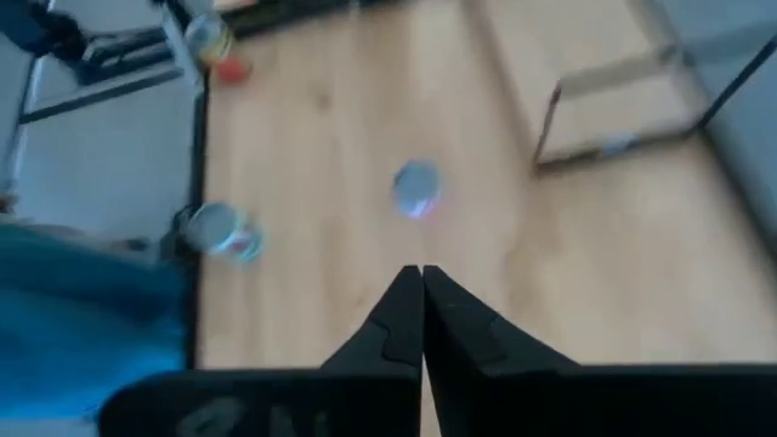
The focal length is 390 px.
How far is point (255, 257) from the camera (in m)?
0.594
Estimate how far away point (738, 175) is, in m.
0.467
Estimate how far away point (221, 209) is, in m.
0.544
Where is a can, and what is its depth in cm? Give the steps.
Location: (209, 37)
Endpoints: (203, 64), (234, 36)
Span in pixels = √((234 - 203)² + (64 - 36)²) = 42 px
Physical span ≈ 7.3 cm
Distance = focal length · physical span / span in pixels = 390 · 7.3 / 42 = 67.8 cm
